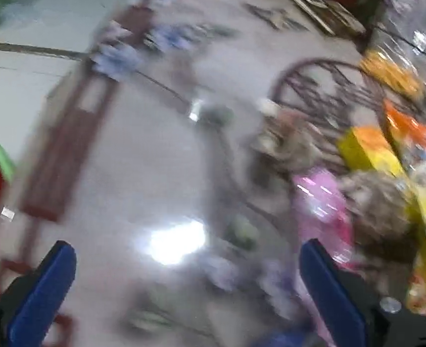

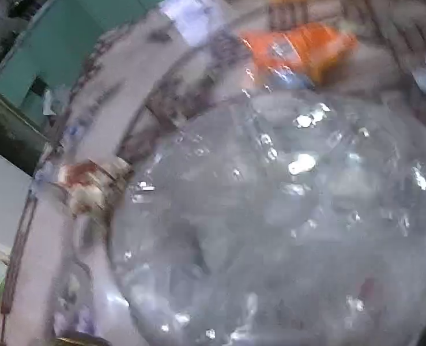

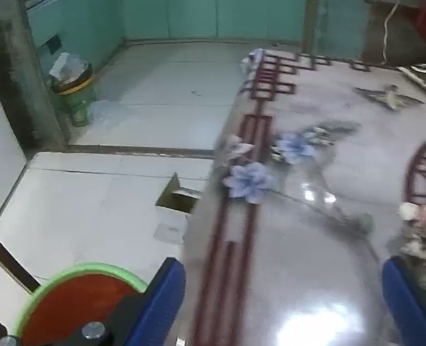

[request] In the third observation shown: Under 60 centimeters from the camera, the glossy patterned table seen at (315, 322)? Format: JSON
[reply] {"estimate": true}
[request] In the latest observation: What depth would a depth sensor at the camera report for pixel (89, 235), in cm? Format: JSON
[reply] {"estimate_cm": 128.7}
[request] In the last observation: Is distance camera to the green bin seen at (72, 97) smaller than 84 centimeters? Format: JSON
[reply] {"estimate": false}
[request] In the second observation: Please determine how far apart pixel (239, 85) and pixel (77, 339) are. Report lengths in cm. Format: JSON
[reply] {"estimate_cm": 29.0}
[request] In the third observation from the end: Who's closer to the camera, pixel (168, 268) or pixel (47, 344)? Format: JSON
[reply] {"estimate": "pixel (47, 344)"}
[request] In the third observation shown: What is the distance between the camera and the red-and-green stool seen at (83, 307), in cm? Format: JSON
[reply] {"estimate_cm": 44.7}
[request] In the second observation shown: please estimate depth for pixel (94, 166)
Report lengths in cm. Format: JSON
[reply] {"estimate_cm": 37.3}
